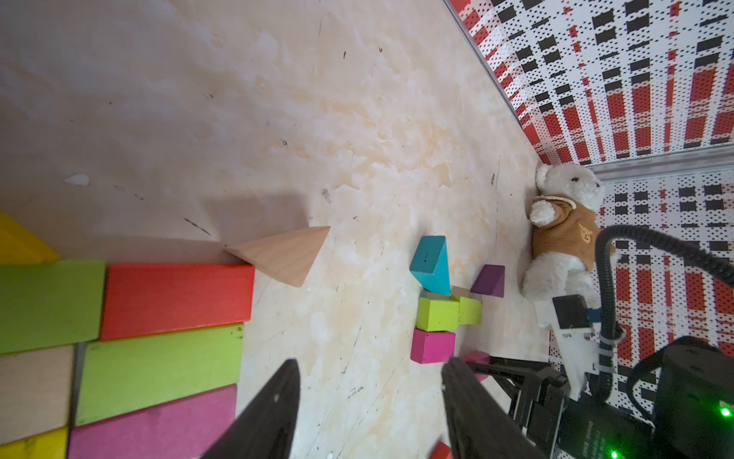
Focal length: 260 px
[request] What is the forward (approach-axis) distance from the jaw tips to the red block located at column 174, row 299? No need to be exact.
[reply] 3 cm
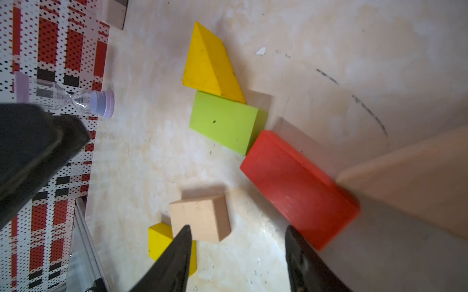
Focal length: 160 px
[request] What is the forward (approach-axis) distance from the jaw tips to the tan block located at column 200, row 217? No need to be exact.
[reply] 3 cm
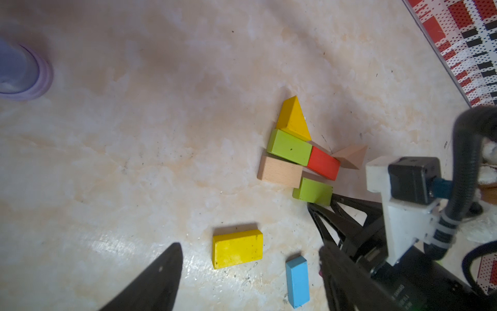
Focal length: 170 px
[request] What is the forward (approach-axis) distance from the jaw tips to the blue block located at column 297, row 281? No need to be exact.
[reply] 8 cm
